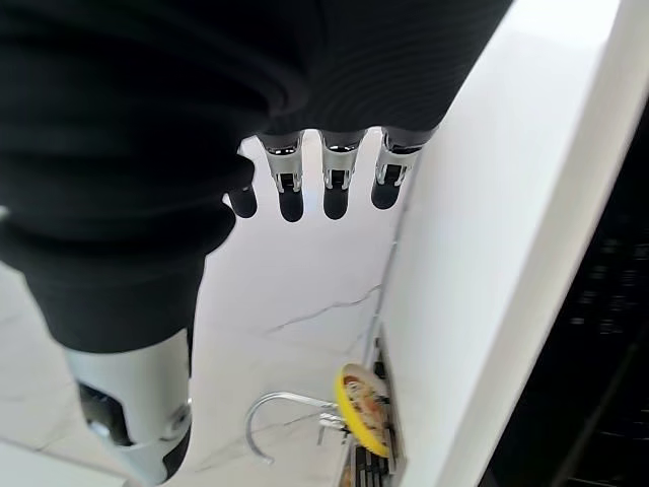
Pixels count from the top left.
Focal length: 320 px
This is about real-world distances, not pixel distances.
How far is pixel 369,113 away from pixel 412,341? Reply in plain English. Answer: The distance from pixel 369,113 to pixel 412,341 is 44.8cm.
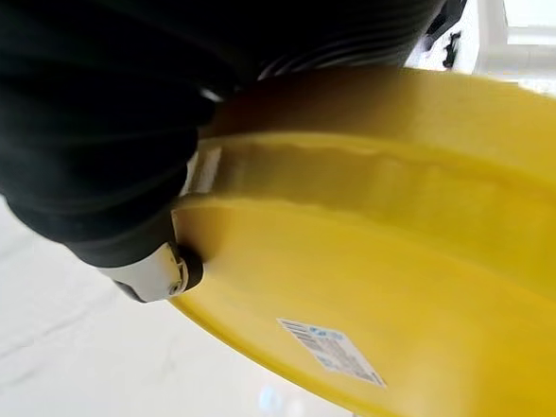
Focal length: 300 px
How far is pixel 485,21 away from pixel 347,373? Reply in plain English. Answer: The distance from pixel 485,21 to pixel 347,373 is 55.0cm.
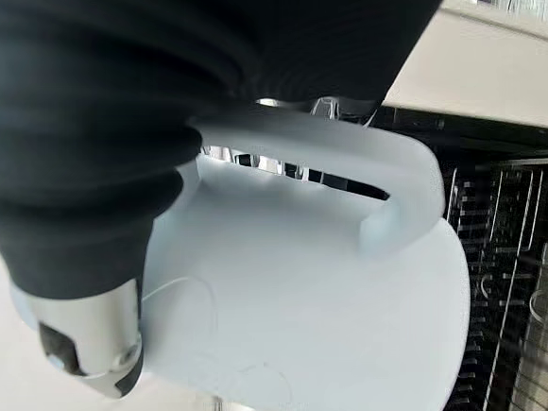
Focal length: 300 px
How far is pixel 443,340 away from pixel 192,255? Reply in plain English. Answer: The distance from pixel 443,340 to pixel 192,255 is 8.8cm.
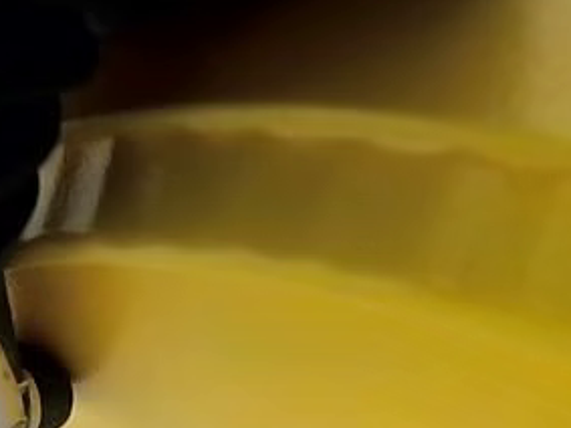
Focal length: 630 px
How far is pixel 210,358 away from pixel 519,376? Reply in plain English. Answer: The distance from pixel 210,358 to pixel 519,376 is 4.4cm.
